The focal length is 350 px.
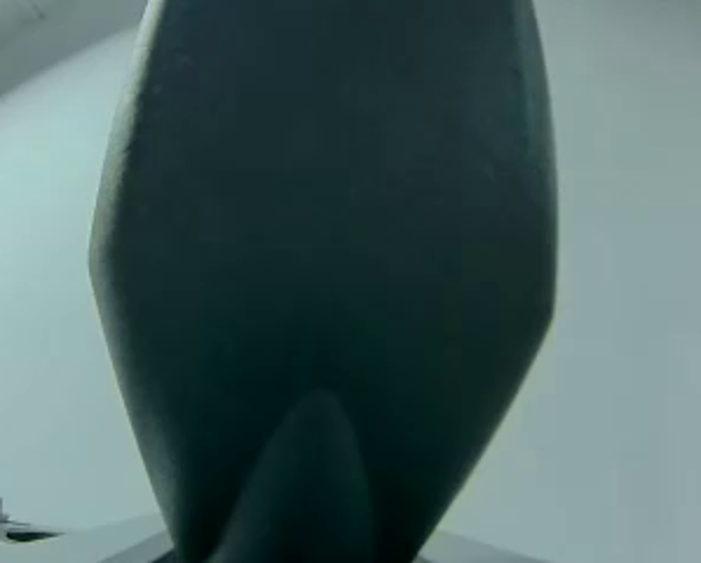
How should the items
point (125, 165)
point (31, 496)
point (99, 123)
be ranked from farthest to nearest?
1. point (99, 123)
2. point (31, 496)
3. point (125, 165)

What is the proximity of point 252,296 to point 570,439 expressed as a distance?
2.225 feet

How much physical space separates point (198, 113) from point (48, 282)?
82.3 centimetres

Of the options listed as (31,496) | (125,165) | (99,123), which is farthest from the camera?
(99,123)

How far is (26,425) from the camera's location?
50.2 cm

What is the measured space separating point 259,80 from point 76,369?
0.740 metres

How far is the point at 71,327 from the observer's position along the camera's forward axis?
56.6 centimetres

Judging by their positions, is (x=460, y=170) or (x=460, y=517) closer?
(x=460, y=170)

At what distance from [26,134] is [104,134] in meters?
0.306

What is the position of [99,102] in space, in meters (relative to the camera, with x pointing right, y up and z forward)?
(-0.611, 0.480, 0.715)

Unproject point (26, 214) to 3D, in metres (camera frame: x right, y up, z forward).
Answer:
(-0.761, 0.184, 0.630)

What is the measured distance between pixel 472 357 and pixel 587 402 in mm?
663

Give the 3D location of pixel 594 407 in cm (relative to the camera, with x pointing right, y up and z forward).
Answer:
(43.2, -20.4, 55.6)

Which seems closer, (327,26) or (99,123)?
(327,26)

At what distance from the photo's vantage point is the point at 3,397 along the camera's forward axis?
0.513 metres

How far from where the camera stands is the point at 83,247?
613 millimetres

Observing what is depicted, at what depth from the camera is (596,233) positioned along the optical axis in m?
0.643

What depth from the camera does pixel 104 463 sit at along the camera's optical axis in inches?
19.56

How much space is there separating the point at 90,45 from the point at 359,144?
1.244 meters

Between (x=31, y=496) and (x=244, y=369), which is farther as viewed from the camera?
(x=31, y=496)

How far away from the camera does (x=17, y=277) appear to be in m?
0.588

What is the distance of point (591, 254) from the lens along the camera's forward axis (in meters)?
0.630

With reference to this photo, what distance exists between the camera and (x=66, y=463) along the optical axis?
49.0 cm
